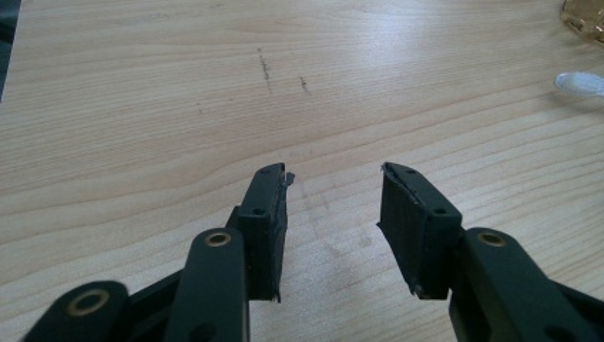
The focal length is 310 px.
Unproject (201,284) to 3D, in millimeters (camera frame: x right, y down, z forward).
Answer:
(-18, 21, 56)

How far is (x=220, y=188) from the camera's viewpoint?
0.499ft

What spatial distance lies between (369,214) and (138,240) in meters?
0.107

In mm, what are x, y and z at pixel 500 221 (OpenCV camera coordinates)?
(97, 25, 150)

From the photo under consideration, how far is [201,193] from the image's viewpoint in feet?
0.494

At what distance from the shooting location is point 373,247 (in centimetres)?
14.0

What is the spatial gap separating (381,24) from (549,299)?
21.3 cm

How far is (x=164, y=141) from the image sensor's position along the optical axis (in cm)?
16.5

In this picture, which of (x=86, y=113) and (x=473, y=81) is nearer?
(x=86, y=113)

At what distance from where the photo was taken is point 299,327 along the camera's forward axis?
123 millimetres

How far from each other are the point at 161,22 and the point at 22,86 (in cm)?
9.2

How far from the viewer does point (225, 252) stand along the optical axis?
0.065 meters

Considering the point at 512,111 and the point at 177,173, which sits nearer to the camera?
the point at 177,173

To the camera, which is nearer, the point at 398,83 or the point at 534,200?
the point at 534,200

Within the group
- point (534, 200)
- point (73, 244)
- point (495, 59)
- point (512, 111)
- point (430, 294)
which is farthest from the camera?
point (495, 59)

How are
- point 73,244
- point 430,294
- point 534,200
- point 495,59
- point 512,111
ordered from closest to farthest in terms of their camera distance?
point 430,294, point 73,244, point 534,200, point 512,111, point 495,59

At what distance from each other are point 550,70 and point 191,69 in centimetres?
23.7

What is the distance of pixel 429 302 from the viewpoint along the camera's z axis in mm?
129

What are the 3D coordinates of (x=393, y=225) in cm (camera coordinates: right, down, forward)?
(2.9, 1.7, 9.6)

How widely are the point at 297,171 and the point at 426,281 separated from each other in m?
0.091

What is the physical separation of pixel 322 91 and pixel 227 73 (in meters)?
0.061

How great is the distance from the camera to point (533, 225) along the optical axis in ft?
0.489

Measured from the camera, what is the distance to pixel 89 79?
0.606 ft
